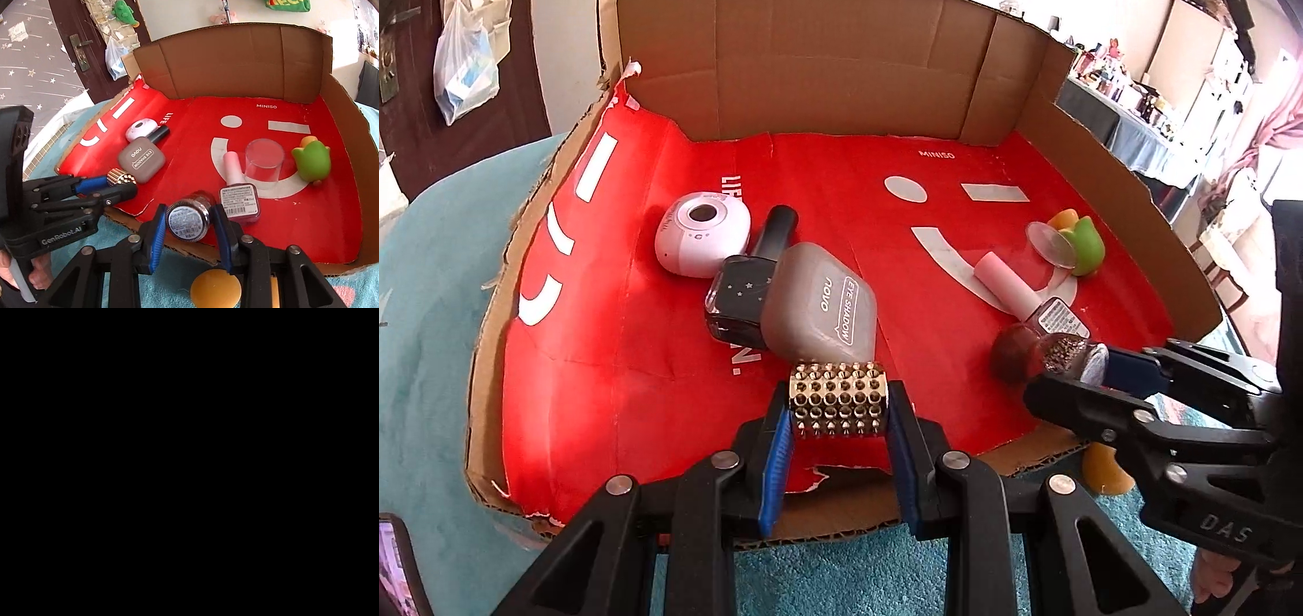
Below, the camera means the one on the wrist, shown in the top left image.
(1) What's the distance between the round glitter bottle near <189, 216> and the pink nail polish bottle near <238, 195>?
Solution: Roughly 5.3 centimetres.
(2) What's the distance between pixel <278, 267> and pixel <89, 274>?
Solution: Roughly 8.8 centimetres.
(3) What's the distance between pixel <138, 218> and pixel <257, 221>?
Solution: Roughly 11.6 centimetres.
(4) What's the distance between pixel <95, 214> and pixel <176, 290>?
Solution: Roughly 9.3 centimetres.
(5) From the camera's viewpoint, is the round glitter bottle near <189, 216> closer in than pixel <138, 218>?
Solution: Yes.
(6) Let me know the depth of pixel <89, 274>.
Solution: Roughly 4.4 centimetres.
